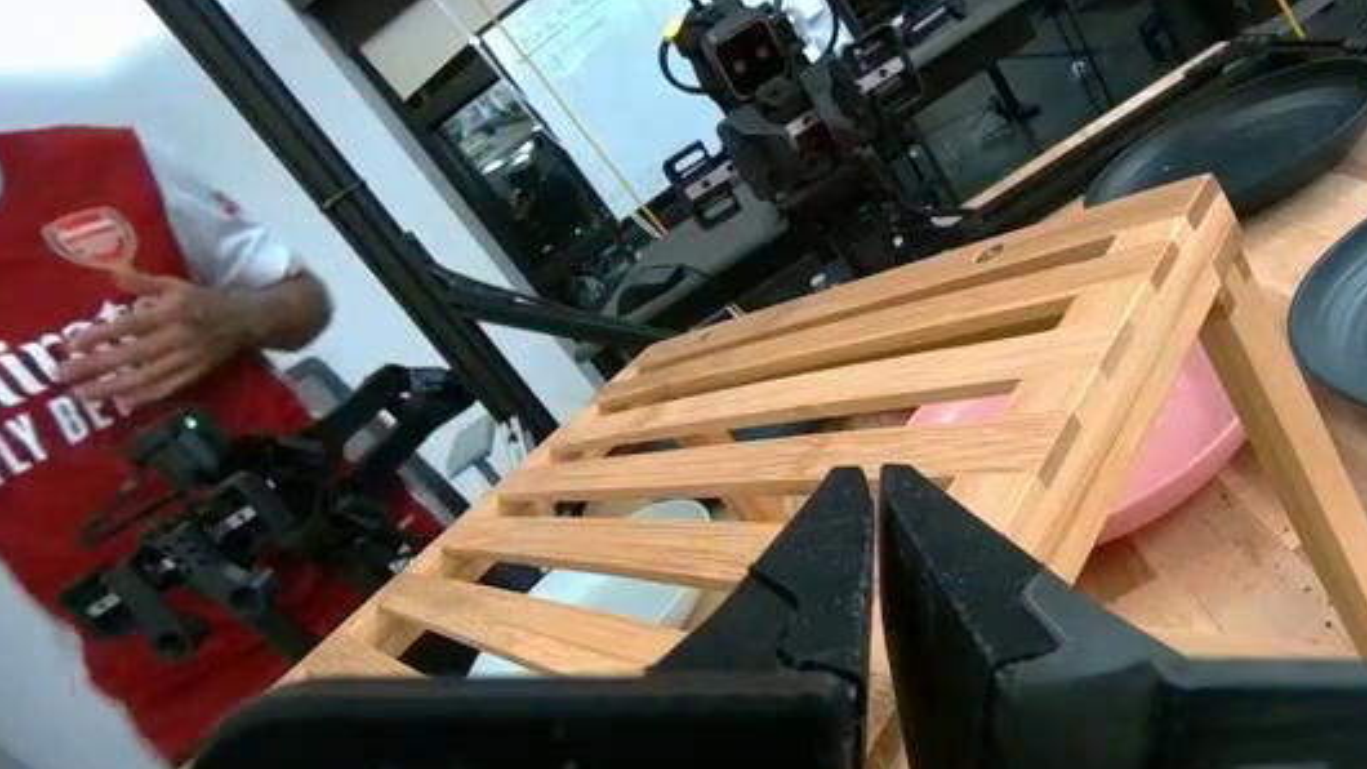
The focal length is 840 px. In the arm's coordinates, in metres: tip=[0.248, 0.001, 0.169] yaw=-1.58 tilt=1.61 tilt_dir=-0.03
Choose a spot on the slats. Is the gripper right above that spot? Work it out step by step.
Slats: pixel (932, 370)
Going straight down, the gripper lands: below the image
Error right in the image ≈ 0.012 m
Error up in the image ≈ 0.076 m
Image right, in the arm's axes = (cos(yaw), sin(yaw)) = (cos(-1.58), sin(-1.58)) = (-0.009, -1.000)
Image up, in the arm's axes = (-sin(yaw), cos(yaw)) = (1.000, -0.009)
Move = error right × image right + error up × image up = 0.012 × (-0.009, -1.000) + 0.076 × (1.000, -0.009) = (0.076, -0.013) m
Target = tip + move = (0.248, 0.001) + (0.076, -0.013) = (0.324, -0.012) m
Length of the move = √(0.076² + (-0.013)²) = 0.077 m
Lined up (within 0.02 m)? 0.077 ≥ 0.02, so no
